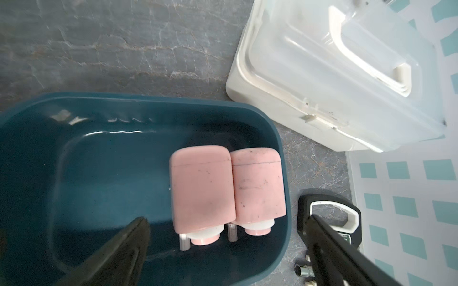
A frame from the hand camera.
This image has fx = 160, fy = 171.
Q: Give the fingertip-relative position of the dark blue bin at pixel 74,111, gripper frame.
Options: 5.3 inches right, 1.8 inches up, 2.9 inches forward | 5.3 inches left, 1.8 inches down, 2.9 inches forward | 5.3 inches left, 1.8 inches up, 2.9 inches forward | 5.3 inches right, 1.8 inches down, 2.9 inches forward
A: 5.3 inches left, 1.8 inches up, 2.9 inches forward
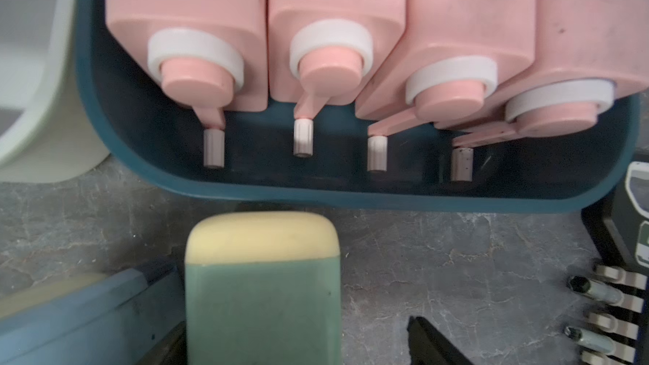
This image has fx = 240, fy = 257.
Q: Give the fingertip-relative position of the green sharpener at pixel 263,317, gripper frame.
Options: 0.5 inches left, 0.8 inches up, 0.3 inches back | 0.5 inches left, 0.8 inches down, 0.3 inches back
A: 0.5 inches left, 0.8 inches up, 0.3 inches back
